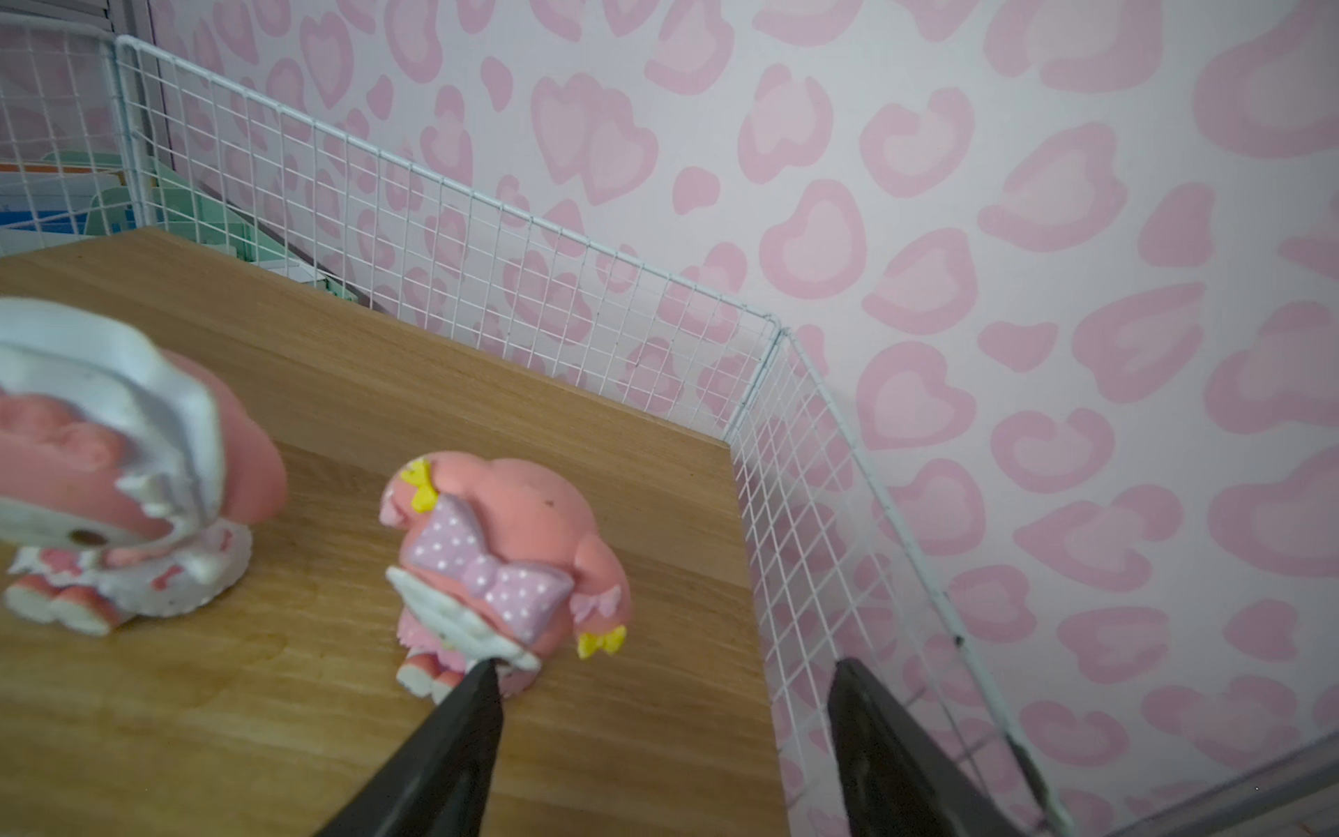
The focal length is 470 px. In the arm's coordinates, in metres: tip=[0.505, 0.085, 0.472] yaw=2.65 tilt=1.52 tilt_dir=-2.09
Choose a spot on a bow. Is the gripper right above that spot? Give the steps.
Bow: pixel (415, 475)
Going straight down, the gripper lands at: (604, 783)
Gap right in the picture ≈ -0.062 m
Gap up in the picture ≈ 0.026 m
Picture right, in the arm's axes = (cos(yaw), sin(yaw)) = (cos(2.65), sin(2.65)) = (-0.882, 0.472)
Picture up, in the arm's axes = (-sin(yaw), cos(yaw)) = (-0.472, -0.882)
Move = gap right × picture right + gap up × picture up = -0.062 × (-0.882, 0.472) + 0.026 × (-0.472, -0.882) = (0.042, -0.052) m
New position = tip + move = (0.505, 0.085) + (0.042, -0.052) = (0.547, 0.033) m
Length of the move = √(0.042² + (-0.052)²) = 0.067 m
Lined up (within 0.02 m)? 0.067 ≥ 0.02, so no
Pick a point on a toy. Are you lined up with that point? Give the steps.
Toy: pixel (141, 472)
Going straight down, the gripper lands at: (604, 783)
Gap right in the picture ≈ -0.100 m
Gap up in the picture ≈ 0.007 m
Picture right, in the arm's axes = (cos(yaw), sin(yaw)) = (cos(2.65), sin(2.65)) = (-0.882, 0.472)
Picture up, in the arm's axes = (-sin(yaw), cos(yaw)) = (-0.472, -0.882)
Move = gap right × picture right + gap up × picture up = -0.100 × (-0.882, 0.472) + 0.007 × (-0.472, -0.882) = (0.085, -0.053) m
New position = tip + move = (0.505, 0.085) + (0.085, -0.053) = (0.590, 0.032) m
Length of the move = √(0.085² + (-0.053)²) = 0.100 m
Lined up (within 0.02 m)? 0.100 ≥ 0.02, so no
